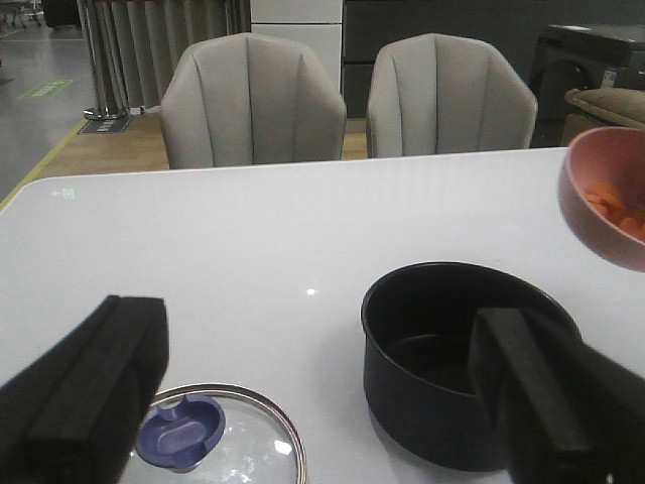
Q1. What depth would a depth sensor at the camera report for the surface at (244, 162)? Tell me briefly.
A1. Roughly 4.6 ft.

Q2. nearer the camera? the surface at (79, 414) or the surface at (388, 198)
Tell me briefly.
A2. That's the surface at (79, 414).

Q3. Estimate the distance that separates the surface at (501, 69) and the surface at (369, 262). Tell me briefly.
A3. About 3.2 ft, straight-line.

Q4. I want to know how far the surface at (315, 111) is from the camera. Tell me briefly.
A4. It's 4.3 ft away.

Q5. In the actual world, the surface at (615, 94) is how far from the surface at (315, 111)? Tell me briefly.
A5. Around 3.7 ft.

Q6. So how far away from us is the surface at (369, 262) in this picture? Tell me briefly.
A6. Roughly 2.1 ft from the viewpoint.

